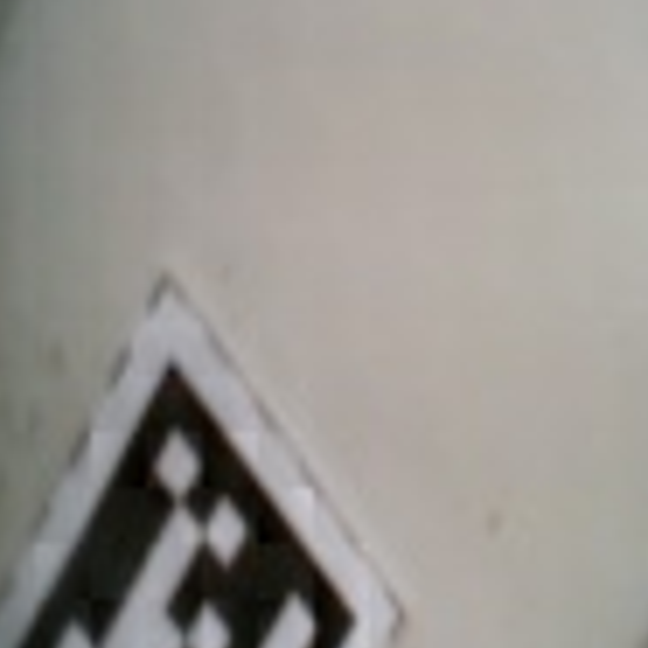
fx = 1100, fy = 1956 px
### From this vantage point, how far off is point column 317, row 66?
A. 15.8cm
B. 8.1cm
B

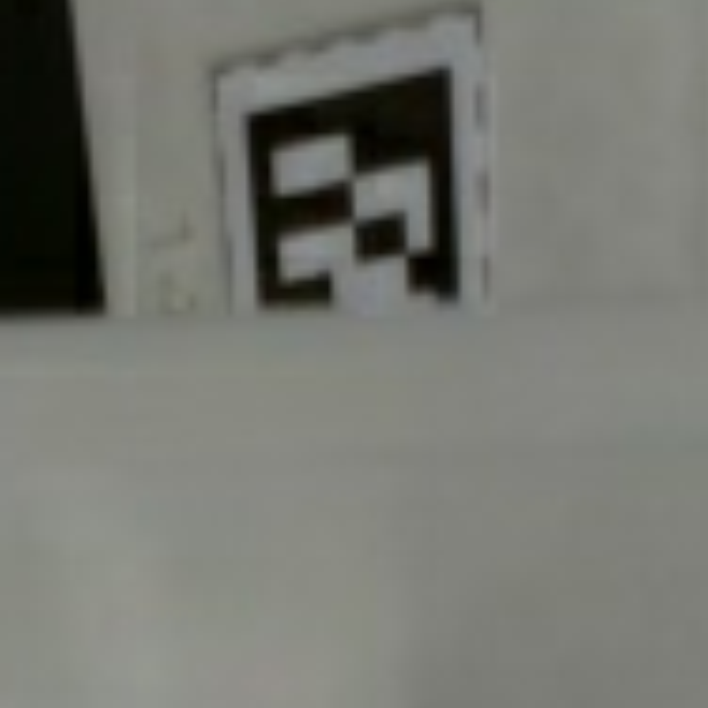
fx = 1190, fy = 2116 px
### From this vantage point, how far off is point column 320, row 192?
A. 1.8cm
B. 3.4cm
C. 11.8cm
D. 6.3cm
C

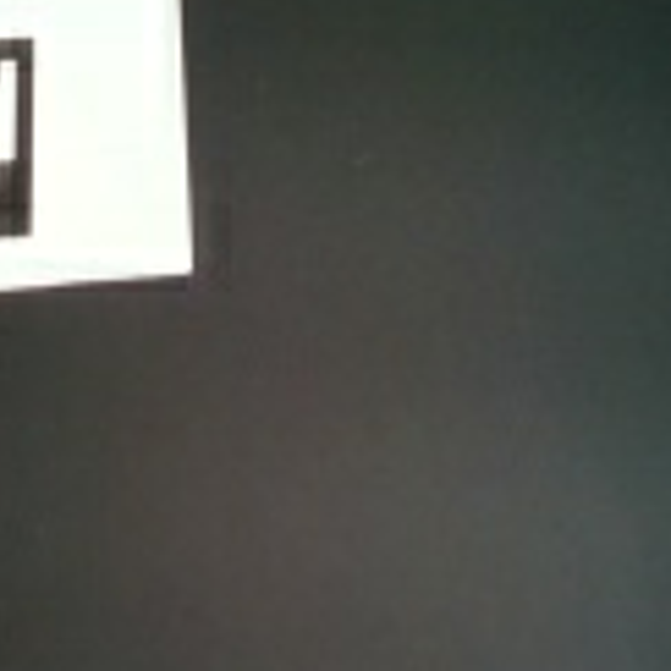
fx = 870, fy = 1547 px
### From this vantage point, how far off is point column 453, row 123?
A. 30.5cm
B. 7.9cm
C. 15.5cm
A

